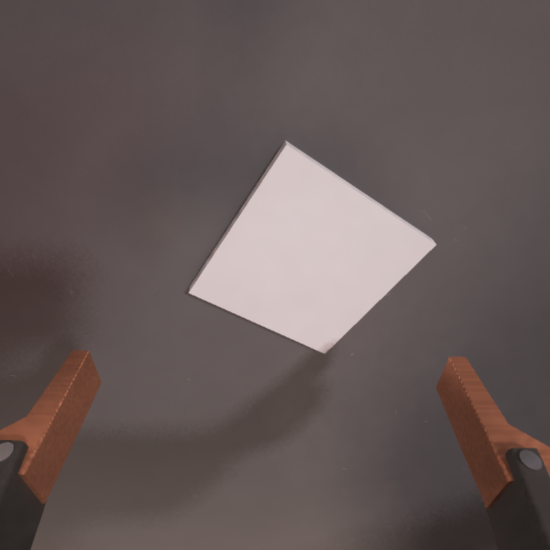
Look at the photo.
### Tell me how far into the scene the tile at (308, 254) sits, measured from the camera.
13.8 centimetres

### Is pixel (490, 287) at a shallower depth than pixel (492, 4)? Write 1 for yes and 0 for no.
0

### Pixel (115, 196) is it farther from camera than pixel (123, 0)? Write 1 for yes and 0 for no.
1

### Estimate the camera's range to pixel (241, 226).
13.0 centimetres

